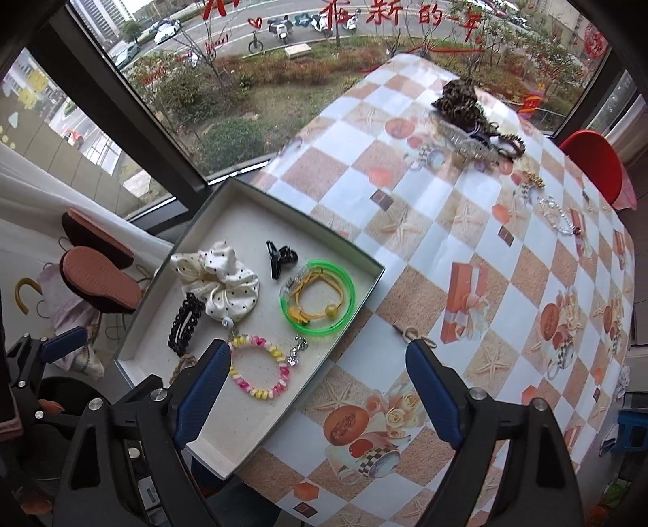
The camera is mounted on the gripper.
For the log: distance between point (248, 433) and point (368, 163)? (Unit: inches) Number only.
14.3
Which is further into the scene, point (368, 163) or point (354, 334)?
point (368, 163)
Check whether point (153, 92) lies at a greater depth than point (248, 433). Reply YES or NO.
YES
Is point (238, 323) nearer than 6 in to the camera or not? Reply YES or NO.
NO
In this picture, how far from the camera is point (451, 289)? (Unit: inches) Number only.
10.0
